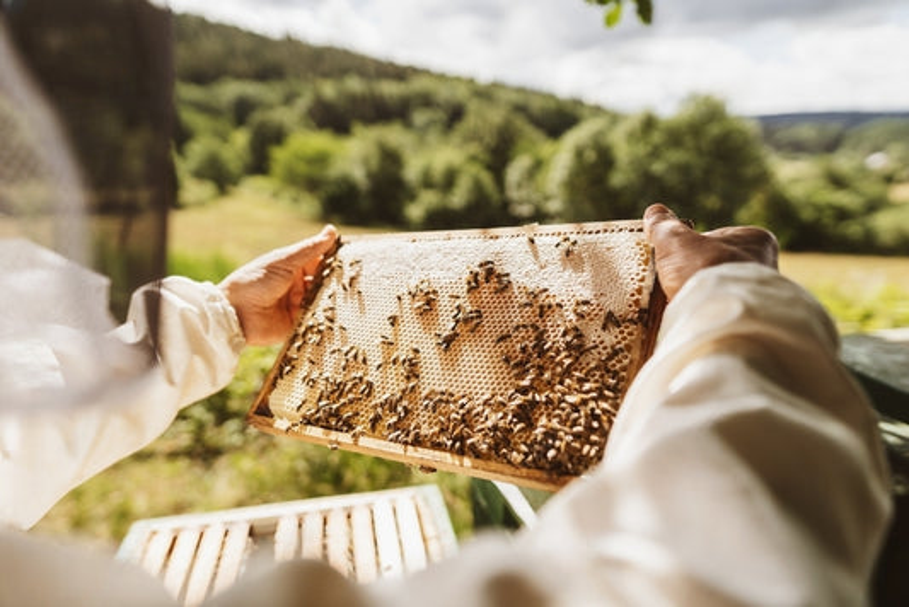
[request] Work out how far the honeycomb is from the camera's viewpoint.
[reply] 29.4 in
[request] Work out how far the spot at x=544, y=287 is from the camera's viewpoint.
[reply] 29.4 in
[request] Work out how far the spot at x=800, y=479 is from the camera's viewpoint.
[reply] 18.3 in
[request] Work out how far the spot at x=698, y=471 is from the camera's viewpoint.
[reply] 18.3 in
